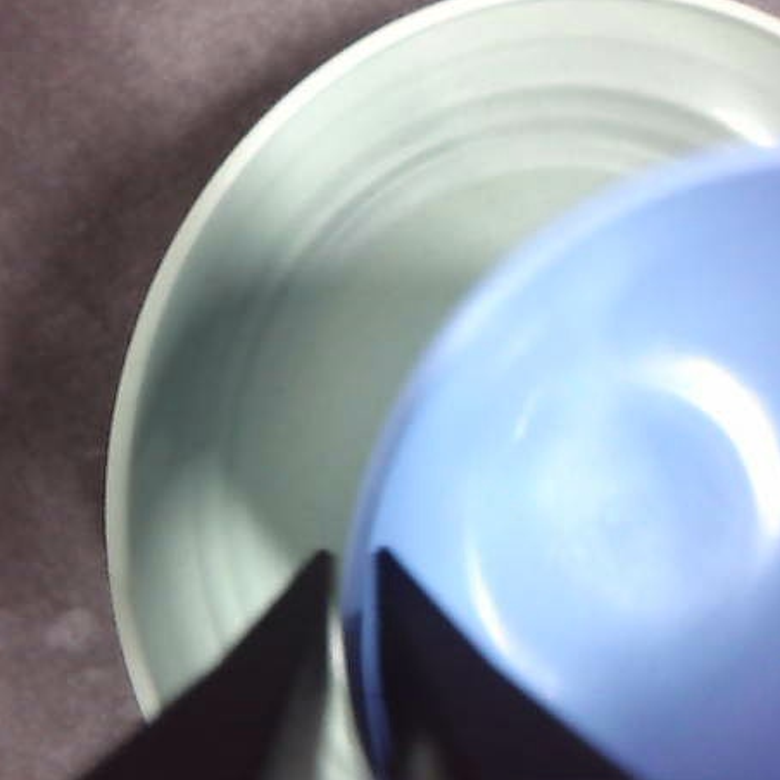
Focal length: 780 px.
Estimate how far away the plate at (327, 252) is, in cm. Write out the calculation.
True span ~ 15.4 cm
Edges: (108, 490), (732, 2)
Span in pixels = sqrt((732 - 108)**2 + (490 - 2)**2) = 792 px
Distance = focal length * true span / span in pixels = 780 * 15.4 / 792 = 15.2 cm
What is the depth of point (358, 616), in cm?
10.8
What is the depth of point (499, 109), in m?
0.16
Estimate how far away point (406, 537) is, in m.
0.14
